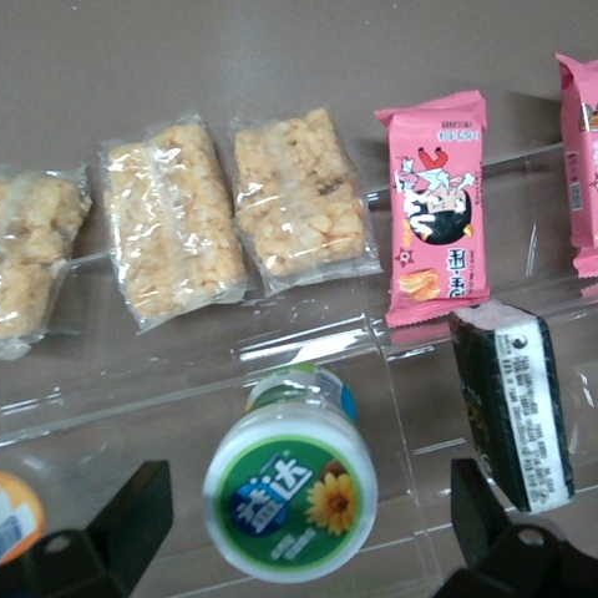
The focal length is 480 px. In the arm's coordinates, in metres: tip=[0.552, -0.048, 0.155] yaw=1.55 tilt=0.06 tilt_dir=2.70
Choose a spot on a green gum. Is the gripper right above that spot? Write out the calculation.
Green gum: at (292, 492)
Where the gripper would land: (315, 464)
Offset right in the image: about -0.007 m
Offset up in the image: about -0.006 m
Image right, in the arm's axes = (cos(yaw), sin(yaw)) = (cos(1.55), sin(1.55)) = (0.021, 1.000)
Image up, in the arm's axes = (-sin(yaw), cos(yaw)) = (-1.000, 0.021)
Move = offset right * image right + offset up * image up = -0.007 * (0.021, 1.000) + (-0.006) * (-1.000, 0.021) = (0.006, -0.007) m
New position = tip + move = (0.552, -0.048) + (0.006, -0.007) = (0.558, -0.055) m
Length of the move = sqrt(0.006^2 + (-0.007)^2) = 0.009 m
Lined up (within 0.02 m)? 0.009 < 0.02, so yes
